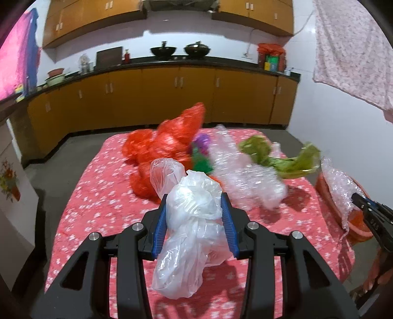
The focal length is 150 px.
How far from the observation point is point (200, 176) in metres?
0.121

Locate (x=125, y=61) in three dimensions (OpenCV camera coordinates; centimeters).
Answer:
(-92.2, -128.8, 152.0)

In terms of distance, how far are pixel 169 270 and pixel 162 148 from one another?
21.2 centimetres

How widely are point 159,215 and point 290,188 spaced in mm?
304

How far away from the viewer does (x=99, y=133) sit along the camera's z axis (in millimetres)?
1593

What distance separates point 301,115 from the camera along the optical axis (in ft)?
5.126

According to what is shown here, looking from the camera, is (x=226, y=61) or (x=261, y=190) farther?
(x=226, y=61)

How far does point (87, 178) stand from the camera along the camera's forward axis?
0.914ft

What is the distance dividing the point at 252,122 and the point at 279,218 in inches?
68.99

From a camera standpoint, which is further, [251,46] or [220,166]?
[251,46]

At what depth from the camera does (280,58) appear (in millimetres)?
1543

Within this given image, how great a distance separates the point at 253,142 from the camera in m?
0.242

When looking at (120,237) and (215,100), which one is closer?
(120,237)

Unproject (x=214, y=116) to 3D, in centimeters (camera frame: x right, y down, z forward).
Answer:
(20.5, -48.9, 167.7)

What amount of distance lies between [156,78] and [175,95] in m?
0.277

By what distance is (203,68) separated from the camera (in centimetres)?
134.3

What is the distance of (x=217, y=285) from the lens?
5.37 inches

